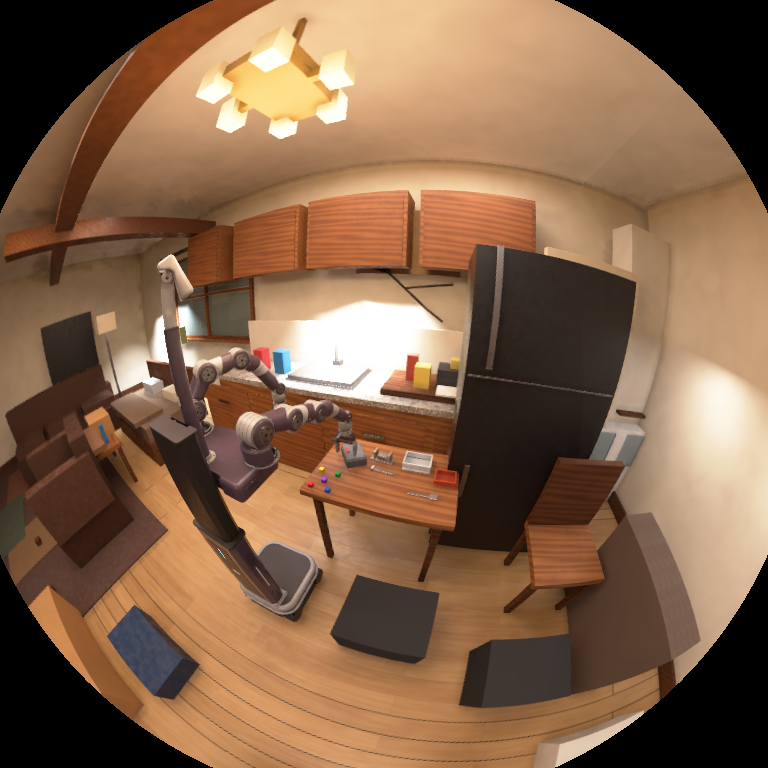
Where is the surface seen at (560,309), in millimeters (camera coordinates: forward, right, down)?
(899, 781, -330)

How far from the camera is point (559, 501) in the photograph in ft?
3.604

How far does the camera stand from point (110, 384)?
282.6 centimetres

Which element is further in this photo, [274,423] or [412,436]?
[412,436]

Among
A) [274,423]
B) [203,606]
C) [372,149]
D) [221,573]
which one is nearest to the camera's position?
[274,423]

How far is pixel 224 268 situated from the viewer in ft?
7.779

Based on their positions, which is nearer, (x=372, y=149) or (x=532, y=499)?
(x=532, y=499)

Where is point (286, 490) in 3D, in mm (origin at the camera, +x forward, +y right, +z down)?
(2095, -907, 990)

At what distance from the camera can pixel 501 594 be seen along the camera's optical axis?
45.67 inches

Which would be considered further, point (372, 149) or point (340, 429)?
point (372, 149)

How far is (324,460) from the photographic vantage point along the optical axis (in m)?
1.433

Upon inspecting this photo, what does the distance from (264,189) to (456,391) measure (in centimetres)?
312.6

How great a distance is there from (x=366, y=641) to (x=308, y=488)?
84.8 cm

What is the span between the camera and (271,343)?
265.8cm

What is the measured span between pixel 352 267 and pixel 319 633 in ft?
9.044

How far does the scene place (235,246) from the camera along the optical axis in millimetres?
2121

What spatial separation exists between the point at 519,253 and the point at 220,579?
2601 millimetres

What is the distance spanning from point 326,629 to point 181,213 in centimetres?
472.4

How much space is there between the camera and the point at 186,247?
8.934ft

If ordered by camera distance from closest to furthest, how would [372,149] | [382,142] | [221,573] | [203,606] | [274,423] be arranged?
[274,423]
[203,606]
[221,573]
[382,142]
[372,149]

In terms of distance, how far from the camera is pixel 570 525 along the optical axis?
1131 mm

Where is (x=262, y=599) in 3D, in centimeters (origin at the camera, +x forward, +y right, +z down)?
(92.8, -67.5, 119.7)

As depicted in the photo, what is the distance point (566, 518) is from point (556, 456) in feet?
1.525
